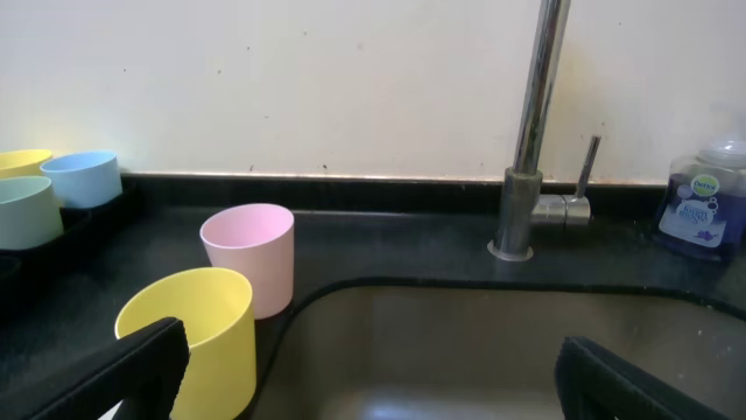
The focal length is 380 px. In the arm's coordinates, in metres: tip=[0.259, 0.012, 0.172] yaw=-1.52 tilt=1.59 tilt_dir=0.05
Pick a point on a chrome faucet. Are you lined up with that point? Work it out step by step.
Chrome faucet: at (530, 128)
Spot straight below the gripper: below the picture
Error right in the picture ≈ 0.158 m
Error up in the picture ≈ 0.324 m
Picture right, in the arm's axes = (cos(yaw), sin(yaw)) = (cos(-1.52), sin(-1.52)) = (0.051, -0.999)
Picture up, in the arm's axes = (-sin(yaw), cos(yaw)) = (0.999, 0.051)
Move = error right · picture right + error up · picture up = 0.158 · (0.051, -0.999) + 0.324 · (0.999, 0.051) = (0.332, -0.141) m
New position = tip + move = (0.259, 0.012) + (0.332, -0.141) = (0.591, -0.129) m
Distance to move = √(0.332² + (-0.141)²) = 0.361 m
Lined up (within 0.02 m)? 0.361 ≥ 0.02, so no
